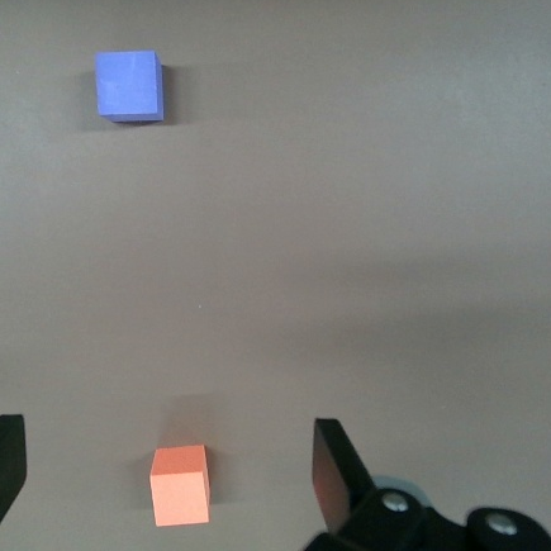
Your fingertips get to the blue block if you move the hand 0.06 meters left, 0.19 meters up and 0.34 meters forward.
